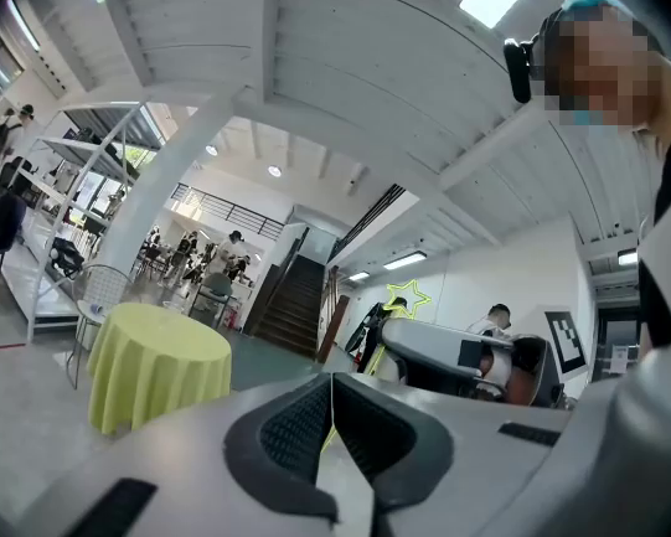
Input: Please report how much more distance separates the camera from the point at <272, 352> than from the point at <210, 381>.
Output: 1.88 meters.
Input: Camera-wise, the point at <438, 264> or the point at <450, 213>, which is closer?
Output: The point at <450, 213>.
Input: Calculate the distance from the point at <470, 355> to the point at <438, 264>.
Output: 3.45 meters.
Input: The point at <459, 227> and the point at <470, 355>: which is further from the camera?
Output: The point at <459, 227>.
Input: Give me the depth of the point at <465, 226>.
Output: 2.32 meters.
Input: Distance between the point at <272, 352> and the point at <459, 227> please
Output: 3.25 meters.
